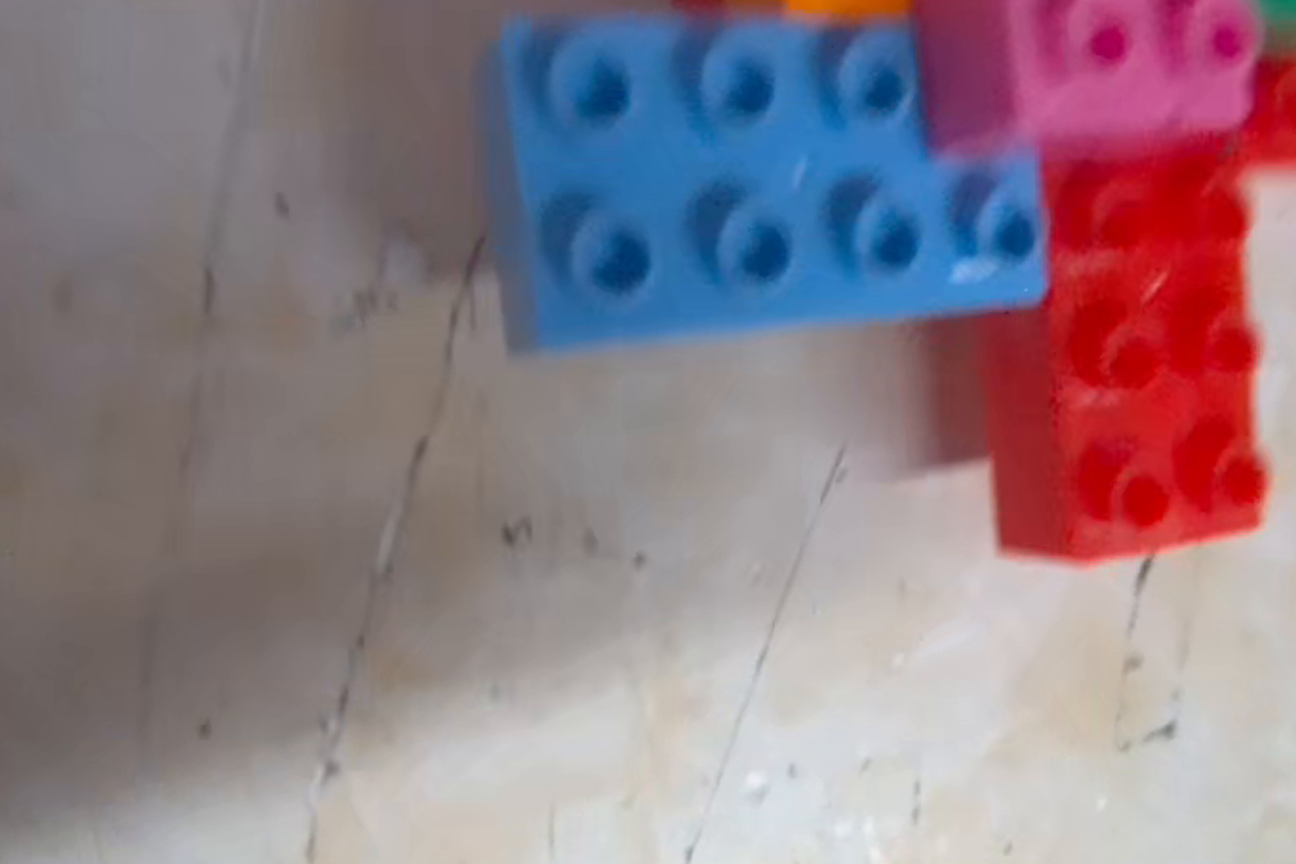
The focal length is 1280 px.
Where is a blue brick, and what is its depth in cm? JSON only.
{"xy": [722, 189], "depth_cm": 13.9}
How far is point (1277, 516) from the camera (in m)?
0.225
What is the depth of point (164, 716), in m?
0.154
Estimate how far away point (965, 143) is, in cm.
14.3
